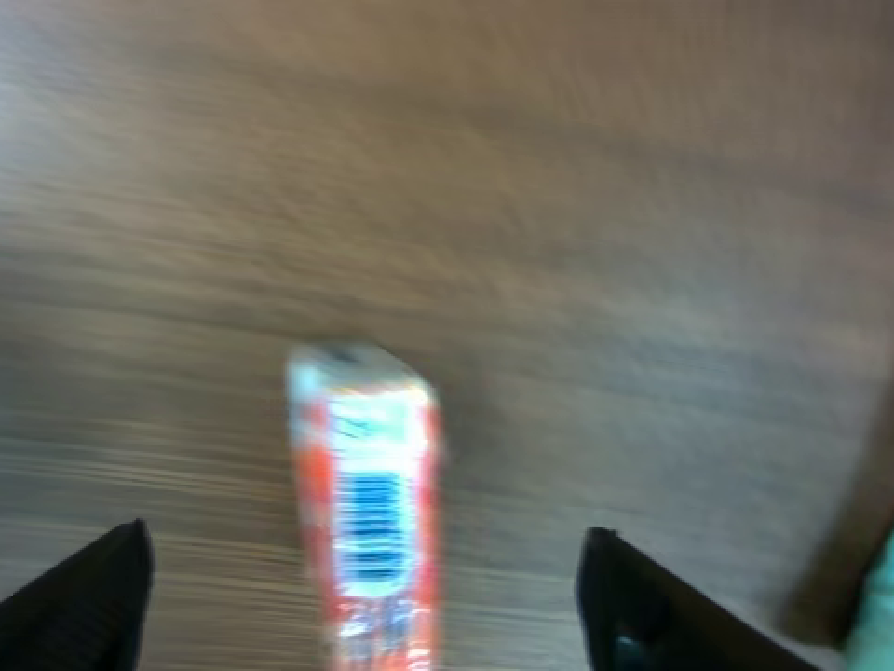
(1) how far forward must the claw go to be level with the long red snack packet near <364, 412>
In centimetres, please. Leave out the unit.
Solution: 3.2
